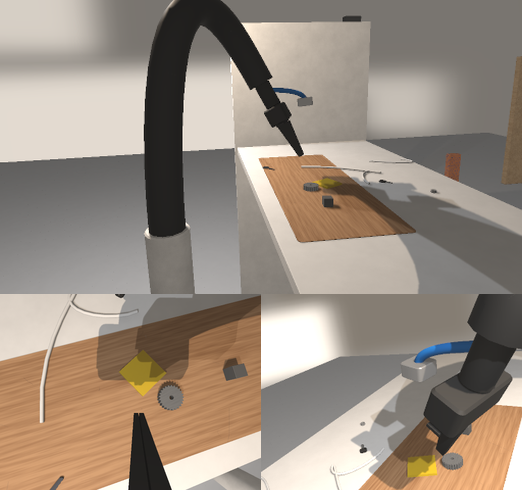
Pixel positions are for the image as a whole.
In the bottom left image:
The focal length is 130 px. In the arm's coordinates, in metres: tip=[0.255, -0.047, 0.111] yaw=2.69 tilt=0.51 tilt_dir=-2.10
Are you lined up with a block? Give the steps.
Block: at (235, 372)
Spot straight below the gripper: (133, 415)
Gap right in the picture ≈ 0.170 m
Gap up in the picture ≈ 0.074 m
Picture right, in the arm's axes = (cos(yaw), sin(yaw)) = (cos(2.69), sin(2.69)) = (-0.900, 0.436)
Picture up, in the arm's axes = (-sin(yaw), cos(yaw)) = (-0.436, -0.900)
Move = gap right * picture right + gap up * picture up = 0.170 * (-0.900, 0.436) + 0.074 * (-0.436, -0.900) = (-0.185, 0.008) m
Target = tip + move = (0.255, -0.047) + (-0.185, 0.008) = (0.070, -0.039) m
Distance to move = sqrt((-0.185)^2 + 0.008^2) = 0.185 m
Lined up (within 0.02 m)? 0.185 >= 0.02, so no
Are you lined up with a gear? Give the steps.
Gear: at (173, 397)
Spot straight below the gripper: (133, 415)
Gap right in the picture ≈ 0.067 m
Gap up in the picture ≈ 0.031 m
Picture right, in the arm's axes = (cos(yaw), sin(yaw)) = (cos(2.69), sin(2.69)) = (-0.900, 0.436)
Picture up, in the arm's axes = (-sin(yaw), cos(yaw)) = (-0.436, -0.900)
Move = gap right * picture right + gap up * picture up = 0.067 * (-0.900, 0.436) + 0.031 * (-0.436, -0.900) = (-0.074, 0.001) m
Target = tip + move = (0.255, -0.047) + (-0.074, 0.001) = (0.181, -0.046) m
Distance to move = sqrt((-0.074)^2 + 0.001^2) = 0.074 m
Lined up (within 0.02 m)? 0.074 >= 0.02, so no
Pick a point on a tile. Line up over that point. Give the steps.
Tile: at (142, 372)
Spot straight below the gripper: (133, 415)
Gap right in the picture ≈ 0.015 m
Gap up in the picture ≈ 0.073 m
Picture right, in the arm's axes = (cos(yaw), sin(yaw)) = (cos(2.69), sin(2.69)) = (-0.900, 0.436)
Picture up, in the arm's axes = (-sin(yaw), cos(yaw)) = (-0.436, -0.900)
Move = gap right * picture right + gap up * picture up = 0.015 * (-0.900, 0.436) + 0.073 * (-0.436, -0.900) = (-0.045, -0.059) m
Target = tip + move = (0.255, -0.047) + (-0.045, -0.059) = (0.210, -0.106) m
Distance to move = sqrt((-0.045)^2 + (-0.059)^2) = 0.074 m
Lined up before moving (within 0.02 m)? 0.074 >= 0.02, so no
